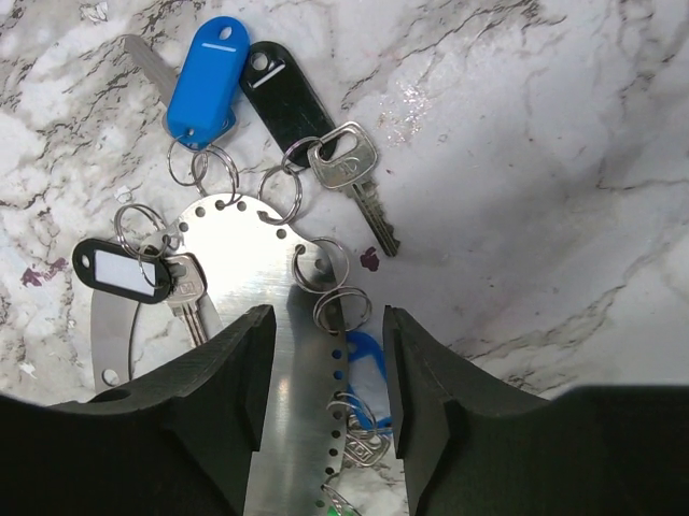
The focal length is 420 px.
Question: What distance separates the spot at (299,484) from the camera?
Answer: 0.197 meters

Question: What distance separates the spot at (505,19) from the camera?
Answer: 0.145 meters

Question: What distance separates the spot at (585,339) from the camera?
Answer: 0.168 meters

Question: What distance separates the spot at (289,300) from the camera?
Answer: 0.176 meters

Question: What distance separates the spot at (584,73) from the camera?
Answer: 0.146 meters

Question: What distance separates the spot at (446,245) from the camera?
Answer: 0.165 meters

